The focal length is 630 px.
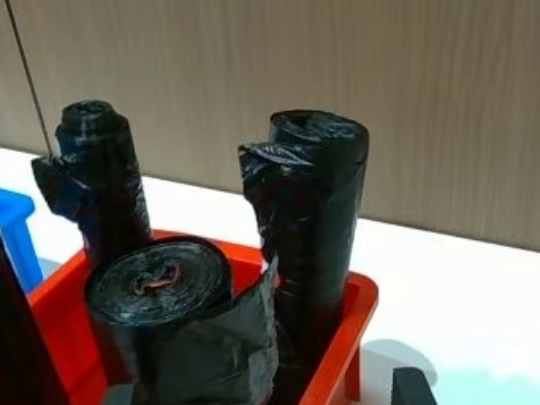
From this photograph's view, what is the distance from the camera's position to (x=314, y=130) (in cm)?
28.0

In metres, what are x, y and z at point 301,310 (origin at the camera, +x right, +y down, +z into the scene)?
(0.015, 0.052, 0.300)

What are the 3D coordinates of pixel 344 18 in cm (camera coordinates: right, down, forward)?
(5.2, -13.0, 43.9)

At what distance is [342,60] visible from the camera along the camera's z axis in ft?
1.498

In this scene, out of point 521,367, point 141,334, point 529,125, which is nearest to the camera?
point 141,334

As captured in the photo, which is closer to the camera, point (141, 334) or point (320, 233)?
point (141, 334)

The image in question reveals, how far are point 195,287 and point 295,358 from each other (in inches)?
5.48

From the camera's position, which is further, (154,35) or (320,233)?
(154,35)

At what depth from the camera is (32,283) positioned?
0.450 metres

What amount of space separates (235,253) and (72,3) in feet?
1.036

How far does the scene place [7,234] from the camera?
41.7 centimetres

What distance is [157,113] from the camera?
563 mm

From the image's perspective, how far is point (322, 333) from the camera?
0.308 meters

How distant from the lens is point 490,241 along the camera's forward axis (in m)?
0.478

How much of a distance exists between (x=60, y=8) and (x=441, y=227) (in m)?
0.380

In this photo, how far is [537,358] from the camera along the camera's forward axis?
37.5 cm

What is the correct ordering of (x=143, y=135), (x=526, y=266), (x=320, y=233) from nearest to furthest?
(x=320, y=233), (x=526, y=266), (x=143, y=135)

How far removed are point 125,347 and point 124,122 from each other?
16.6 centimetres

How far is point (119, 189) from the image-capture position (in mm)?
322

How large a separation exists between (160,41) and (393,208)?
0.777 feet

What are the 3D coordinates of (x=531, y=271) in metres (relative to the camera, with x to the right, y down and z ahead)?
(0.184, 0.048, 0.443)

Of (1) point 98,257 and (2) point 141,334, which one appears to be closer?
(2) point 141,334
